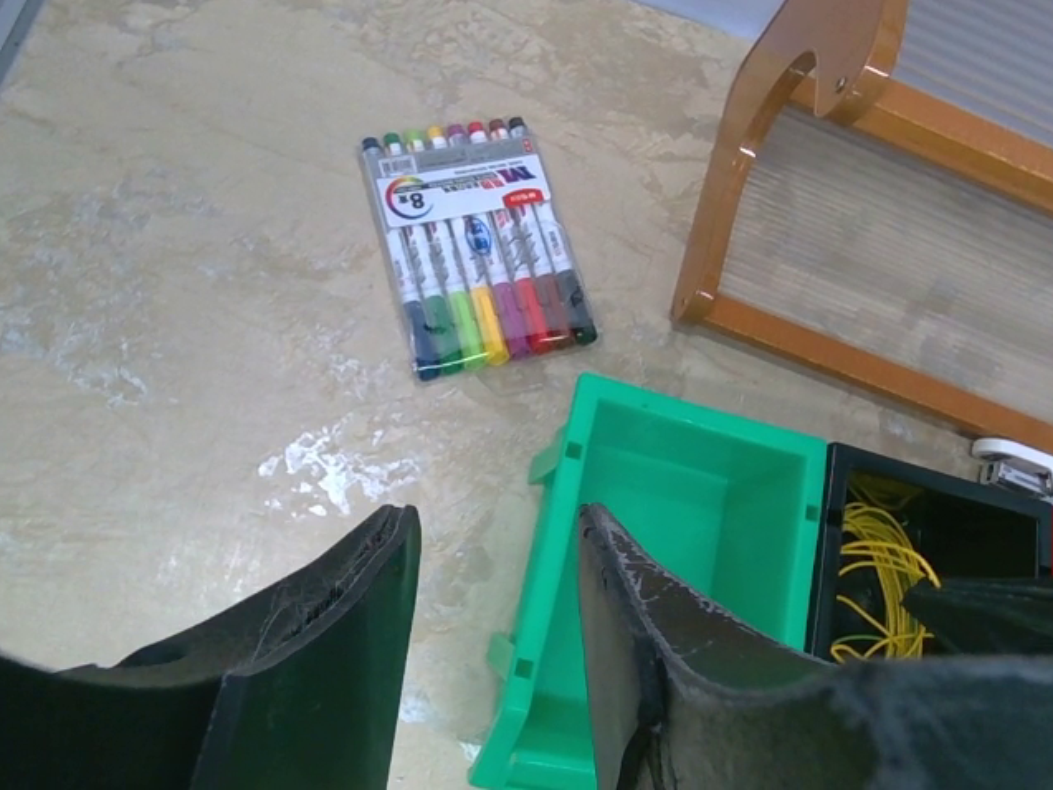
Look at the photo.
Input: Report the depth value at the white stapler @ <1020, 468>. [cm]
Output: 41.2 centimetres
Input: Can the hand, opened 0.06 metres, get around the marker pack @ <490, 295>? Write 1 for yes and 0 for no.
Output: 0
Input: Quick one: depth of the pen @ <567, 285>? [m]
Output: 0.389 metres
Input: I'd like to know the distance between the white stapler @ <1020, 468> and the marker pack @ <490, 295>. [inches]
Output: 12.8 inches
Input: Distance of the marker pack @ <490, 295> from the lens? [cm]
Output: 38.1 centimetres
